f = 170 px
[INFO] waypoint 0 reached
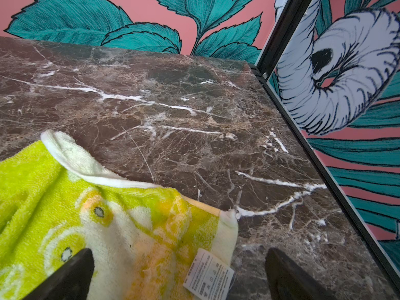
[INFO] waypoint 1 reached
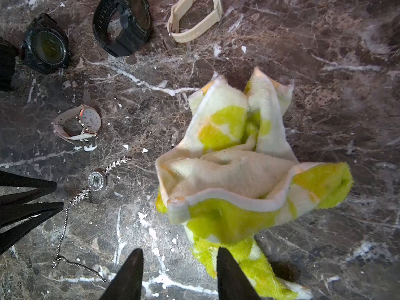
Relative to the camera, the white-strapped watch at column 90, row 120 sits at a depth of 22.9 cm.
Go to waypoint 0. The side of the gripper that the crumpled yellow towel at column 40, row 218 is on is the left.
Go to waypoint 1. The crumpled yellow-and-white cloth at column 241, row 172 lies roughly 7.0 cm from the fingertips.
